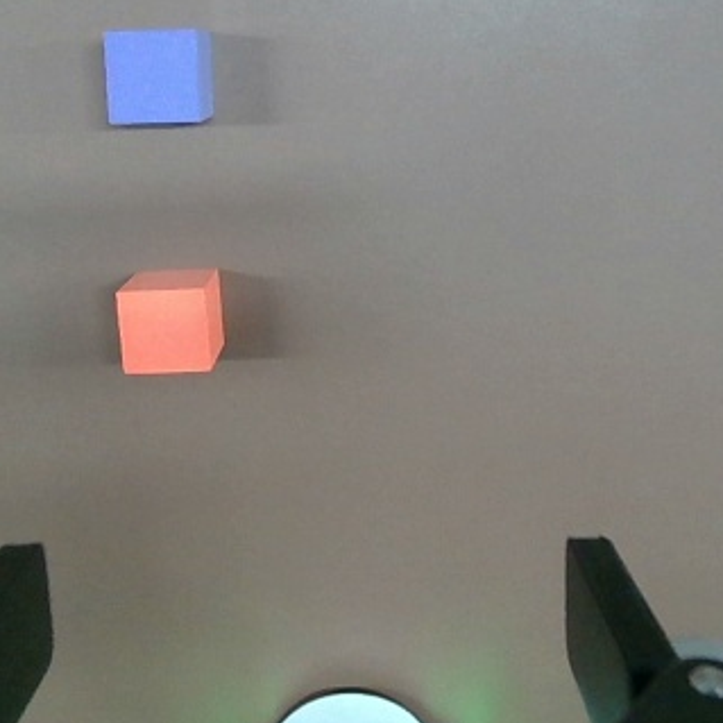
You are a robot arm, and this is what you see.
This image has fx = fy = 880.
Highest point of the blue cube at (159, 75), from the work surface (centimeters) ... 6.0
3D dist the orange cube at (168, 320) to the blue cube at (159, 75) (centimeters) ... 16.6
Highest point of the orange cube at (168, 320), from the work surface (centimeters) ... 6.0
